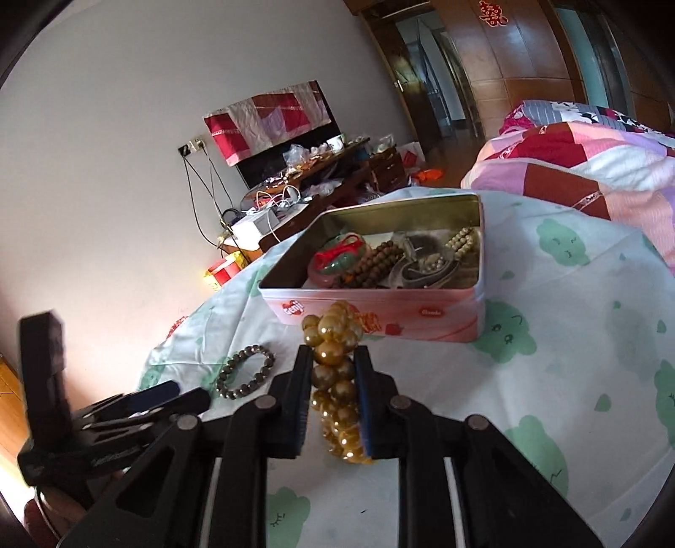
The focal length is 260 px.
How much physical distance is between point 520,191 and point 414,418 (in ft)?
1.56

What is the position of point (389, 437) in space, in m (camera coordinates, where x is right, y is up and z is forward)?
(0.018, -0.045, 0.068)

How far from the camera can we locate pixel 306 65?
1.56 metres

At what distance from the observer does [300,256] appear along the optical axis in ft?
0.97

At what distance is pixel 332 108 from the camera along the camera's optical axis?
5.930ft

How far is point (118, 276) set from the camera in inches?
42.75

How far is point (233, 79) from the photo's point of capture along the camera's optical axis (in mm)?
1241

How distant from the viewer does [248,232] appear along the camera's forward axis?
1181mm

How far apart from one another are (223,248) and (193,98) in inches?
40.60

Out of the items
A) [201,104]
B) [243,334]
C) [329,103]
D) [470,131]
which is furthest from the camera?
[470,131]

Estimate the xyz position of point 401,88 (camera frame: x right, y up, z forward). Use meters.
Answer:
(0.855, 2.345, 2.283)

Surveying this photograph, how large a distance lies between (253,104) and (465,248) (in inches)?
62.86

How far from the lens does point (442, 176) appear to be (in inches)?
78.59

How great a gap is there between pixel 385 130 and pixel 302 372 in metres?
2.81

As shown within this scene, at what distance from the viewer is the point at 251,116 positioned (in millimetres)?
1248

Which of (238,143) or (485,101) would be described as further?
(485,101)

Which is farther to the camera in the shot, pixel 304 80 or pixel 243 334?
pixel 304 80
